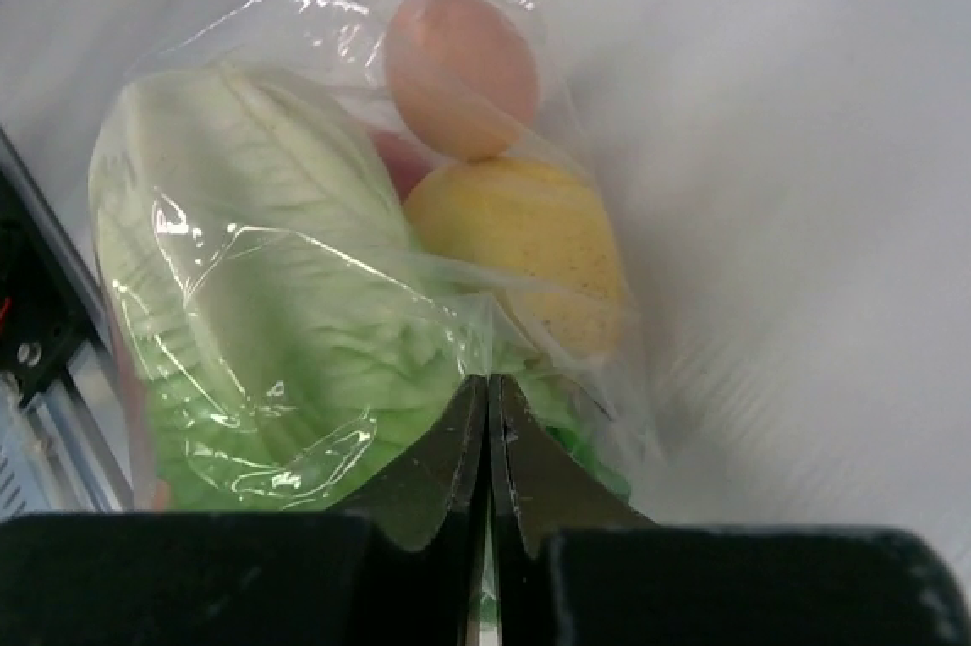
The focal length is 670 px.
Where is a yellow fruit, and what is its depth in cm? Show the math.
Pixel: (523, 217)
Opposite edges: (446, 165), (621, 310)
Apparent size = sqrt((621 - 446)^2 + (310 - 165)^2) = 227 px
Physical size: about 7.2 cm
Depth = focal length * physical size / apparent size = 670 * 7.2 / 227 = 21.3 cm
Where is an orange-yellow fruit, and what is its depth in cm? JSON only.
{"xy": [462, 80], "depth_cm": 21.1}
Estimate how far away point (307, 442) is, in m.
0.148
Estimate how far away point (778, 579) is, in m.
0.032
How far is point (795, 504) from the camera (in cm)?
20.7
